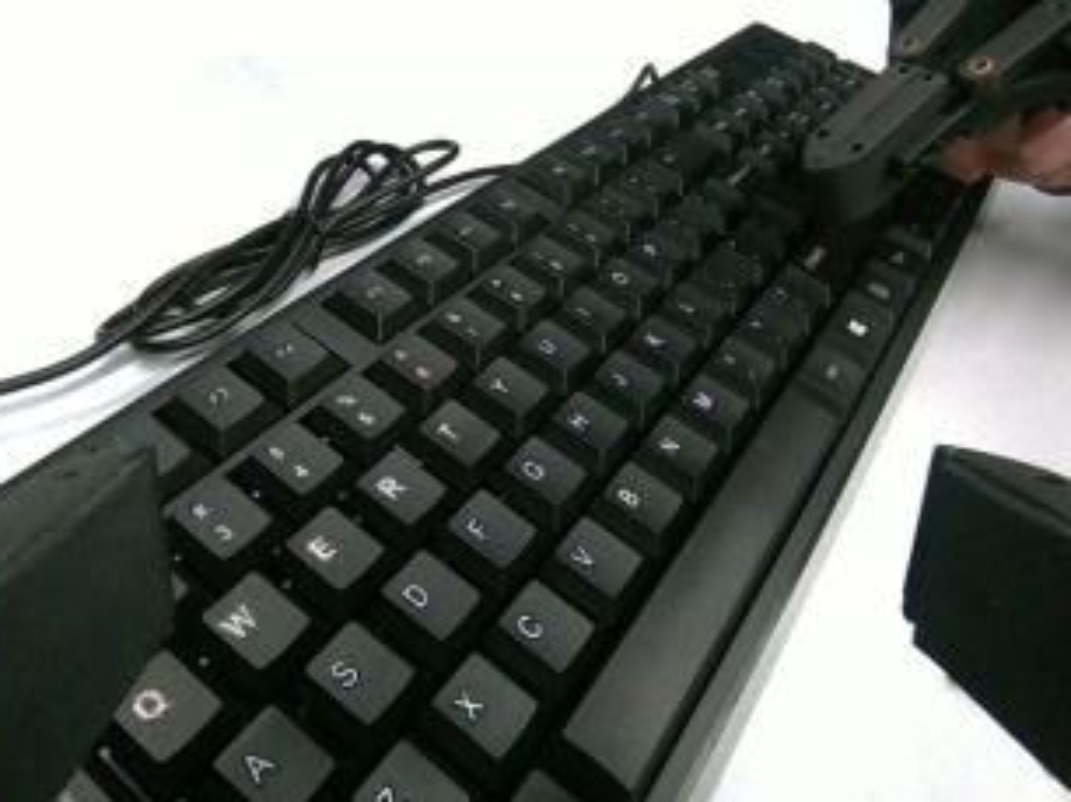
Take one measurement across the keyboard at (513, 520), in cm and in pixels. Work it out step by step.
Real size ≈ 13.3 cm
Endpoints: (356, 266), (684, 796)
Size in the image = √((684 − 356)² + (796 − 266)²) = 623 px
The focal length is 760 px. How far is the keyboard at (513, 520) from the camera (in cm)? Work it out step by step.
Distance = focal length × real size / size in the image = 760 × 13.3 / 623 = 16.2 cm
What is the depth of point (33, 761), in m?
0.063
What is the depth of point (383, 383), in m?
0.170
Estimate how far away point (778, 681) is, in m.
0.154
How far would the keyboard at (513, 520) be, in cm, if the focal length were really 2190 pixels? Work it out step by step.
Distance = focal length × real size / size in the image = 2190 × 13.3 / 623 = 46.8 cm
